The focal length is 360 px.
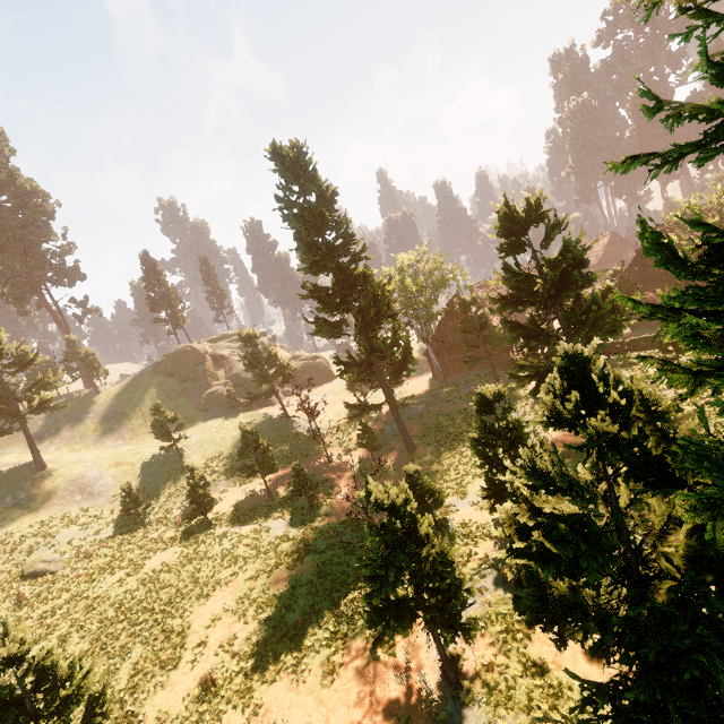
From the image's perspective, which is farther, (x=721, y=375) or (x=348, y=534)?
(x=348, y=534)

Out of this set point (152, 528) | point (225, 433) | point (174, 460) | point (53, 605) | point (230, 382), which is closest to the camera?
point (53, 605)

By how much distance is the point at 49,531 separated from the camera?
88.8 ft

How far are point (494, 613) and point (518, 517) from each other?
8017mm

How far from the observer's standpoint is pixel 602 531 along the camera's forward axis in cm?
550

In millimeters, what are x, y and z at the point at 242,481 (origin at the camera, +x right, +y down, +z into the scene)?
(-10560, 10560, 32031)

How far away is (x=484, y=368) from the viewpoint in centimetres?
3959

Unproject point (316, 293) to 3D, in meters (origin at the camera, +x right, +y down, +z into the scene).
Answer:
(-3.32, -4.96, 26.25)

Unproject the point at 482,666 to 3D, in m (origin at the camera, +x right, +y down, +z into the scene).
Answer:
(3.42, 8.67, 10.29)

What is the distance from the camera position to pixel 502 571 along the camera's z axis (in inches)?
488

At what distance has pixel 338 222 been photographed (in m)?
26.6

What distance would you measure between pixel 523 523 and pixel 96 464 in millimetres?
42015

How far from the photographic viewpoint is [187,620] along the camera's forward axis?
1648cm

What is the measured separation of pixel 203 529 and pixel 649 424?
87.8ft

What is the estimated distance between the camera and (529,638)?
1047 centimetres

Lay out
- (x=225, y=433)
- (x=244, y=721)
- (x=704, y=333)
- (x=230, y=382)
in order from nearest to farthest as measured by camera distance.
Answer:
(x=704, y=333) < (x=244, y=721) < (x=225, y=433) < (x=230, y=382)

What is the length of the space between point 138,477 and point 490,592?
3297cm

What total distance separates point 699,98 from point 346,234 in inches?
3521

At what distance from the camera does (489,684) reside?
32.0 feet

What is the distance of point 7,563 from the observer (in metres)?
23.9

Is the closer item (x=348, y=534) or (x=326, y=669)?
(x=326, y=669)

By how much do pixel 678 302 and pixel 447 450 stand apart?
952 inches

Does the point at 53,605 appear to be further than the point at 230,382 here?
No
